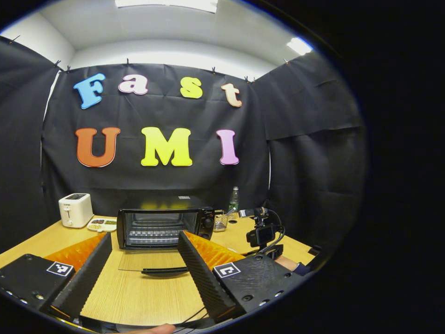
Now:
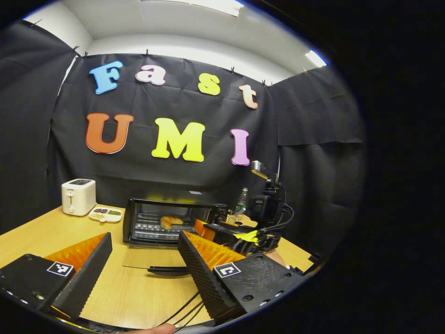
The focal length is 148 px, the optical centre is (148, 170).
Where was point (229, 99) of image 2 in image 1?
[213, 100]
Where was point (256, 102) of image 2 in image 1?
[240, 99]
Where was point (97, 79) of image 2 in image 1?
[81, 94]
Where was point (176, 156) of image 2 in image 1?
[164, 162]
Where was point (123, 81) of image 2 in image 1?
[107, 94]
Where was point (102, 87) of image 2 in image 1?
[87, 102]
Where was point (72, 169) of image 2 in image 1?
[67, 184]
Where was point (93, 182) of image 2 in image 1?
[87, 195]
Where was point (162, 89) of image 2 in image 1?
[146, 98]
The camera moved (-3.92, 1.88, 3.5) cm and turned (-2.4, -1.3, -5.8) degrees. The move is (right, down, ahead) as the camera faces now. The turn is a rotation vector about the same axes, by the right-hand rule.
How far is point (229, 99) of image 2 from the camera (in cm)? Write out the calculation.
Same point in image 1: (213, 100)
Lens distortion: too large to triangulate
Estimated depth ~ 92.6 cm
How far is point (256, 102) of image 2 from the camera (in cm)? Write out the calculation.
Same point in image 1: (240, 99)
Lens distortion: too large to triangulate
Estimated depth ~ 88.7 cm
